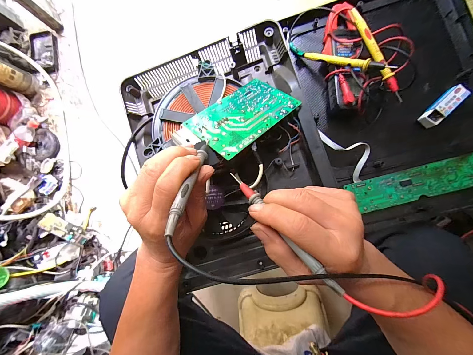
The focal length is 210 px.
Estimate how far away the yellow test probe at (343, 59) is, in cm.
31.4
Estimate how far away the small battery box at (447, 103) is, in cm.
31.4
